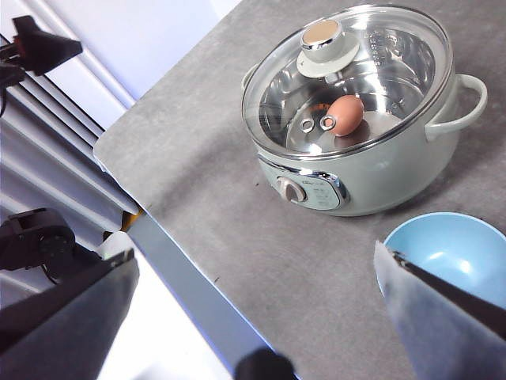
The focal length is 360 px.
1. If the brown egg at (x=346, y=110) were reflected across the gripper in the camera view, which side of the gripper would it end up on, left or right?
left
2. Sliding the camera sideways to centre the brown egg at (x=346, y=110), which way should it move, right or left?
right
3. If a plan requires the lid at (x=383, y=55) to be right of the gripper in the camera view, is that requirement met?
yes
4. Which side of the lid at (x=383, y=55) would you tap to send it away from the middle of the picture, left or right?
left
